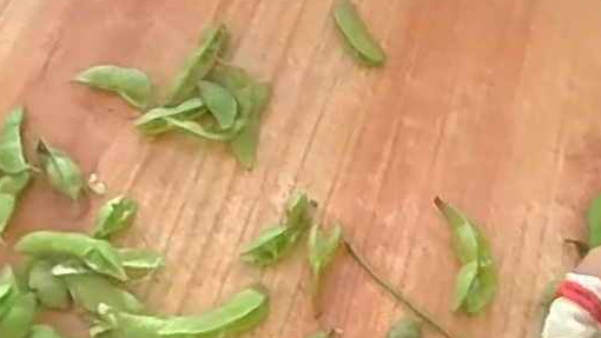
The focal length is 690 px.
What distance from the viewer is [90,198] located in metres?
0.307

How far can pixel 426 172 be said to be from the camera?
0.947 ft

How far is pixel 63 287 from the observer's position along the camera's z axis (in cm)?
28.6

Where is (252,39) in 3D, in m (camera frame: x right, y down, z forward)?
(-0.022, -0.061, 0.328)

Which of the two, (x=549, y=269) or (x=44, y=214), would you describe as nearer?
(x=549, y=269)

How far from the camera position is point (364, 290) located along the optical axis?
0.272 m

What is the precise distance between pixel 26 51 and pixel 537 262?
0.256 meters

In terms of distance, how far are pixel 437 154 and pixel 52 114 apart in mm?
174

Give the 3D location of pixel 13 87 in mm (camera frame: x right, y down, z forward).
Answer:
(-132, -38, 337)

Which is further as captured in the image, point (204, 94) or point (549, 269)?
point (204, 94)

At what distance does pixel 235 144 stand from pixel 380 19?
90 mm

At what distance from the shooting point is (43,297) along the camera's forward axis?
283 millimetres

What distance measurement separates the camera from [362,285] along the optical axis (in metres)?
0.273

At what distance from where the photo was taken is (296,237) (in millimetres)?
281

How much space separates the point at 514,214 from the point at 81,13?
229 mm

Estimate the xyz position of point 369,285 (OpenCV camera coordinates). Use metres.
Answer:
(0.028, 0.046, 0.272)

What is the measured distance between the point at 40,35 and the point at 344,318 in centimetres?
20.4

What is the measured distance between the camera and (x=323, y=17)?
0.329m

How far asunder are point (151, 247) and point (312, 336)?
3.03 inches

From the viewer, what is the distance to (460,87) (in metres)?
0.301

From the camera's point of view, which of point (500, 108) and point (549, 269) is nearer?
point (549, 269)
